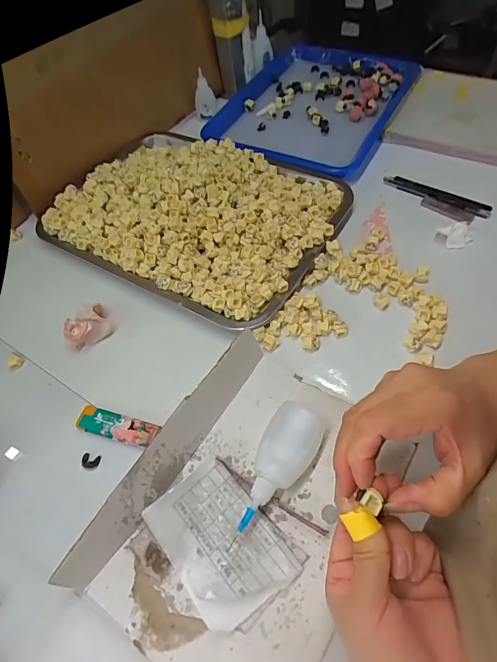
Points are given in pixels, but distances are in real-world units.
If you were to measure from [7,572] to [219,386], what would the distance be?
0.702 ft

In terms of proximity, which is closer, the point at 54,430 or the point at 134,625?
the point at 134,625

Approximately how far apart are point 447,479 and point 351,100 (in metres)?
0.606

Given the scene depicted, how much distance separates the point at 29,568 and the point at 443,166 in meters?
0.647

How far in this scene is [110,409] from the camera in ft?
1.194

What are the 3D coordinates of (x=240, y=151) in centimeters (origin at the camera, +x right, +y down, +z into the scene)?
(-1.0, -24.3, 51.4)

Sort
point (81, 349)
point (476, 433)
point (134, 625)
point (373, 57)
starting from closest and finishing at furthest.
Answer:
1. point (476, 433)
2. point (134, 625)
3. point (81, 349)
4. point (373, 57)

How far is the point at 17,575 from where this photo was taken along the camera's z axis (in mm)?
291

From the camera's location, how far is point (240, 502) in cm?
30.1

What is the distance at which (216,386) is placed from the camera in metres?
0.331

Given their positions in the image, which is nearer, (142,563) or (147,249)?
(142,563)

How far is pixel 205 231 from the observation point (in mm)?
442

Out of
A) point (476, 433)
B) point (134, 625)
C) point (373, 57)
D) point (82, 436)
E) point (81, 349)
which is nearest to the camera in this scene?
point (476, 433)

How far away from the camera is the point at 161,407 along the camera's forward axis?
360 millimetres

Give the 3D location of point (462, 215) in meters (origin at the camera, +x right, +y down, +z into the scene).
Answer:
(0.262, -0.141, 0.467)

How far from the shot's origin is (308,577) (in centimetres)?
27.4

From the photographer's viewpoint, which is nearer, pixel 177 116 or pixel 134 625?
pixel 134 625

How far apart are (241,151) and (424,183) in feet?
0.803

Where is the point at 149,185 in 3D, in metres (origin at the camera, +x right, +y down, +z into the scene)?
(-0.119, -0.175, 0.460)

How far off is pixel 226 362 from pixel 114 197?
0.917 ft

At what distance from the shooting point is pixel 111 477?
330mm

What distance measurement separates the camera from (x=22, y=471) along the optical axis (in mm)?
338

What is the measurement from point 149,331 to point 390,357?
0.248 meters
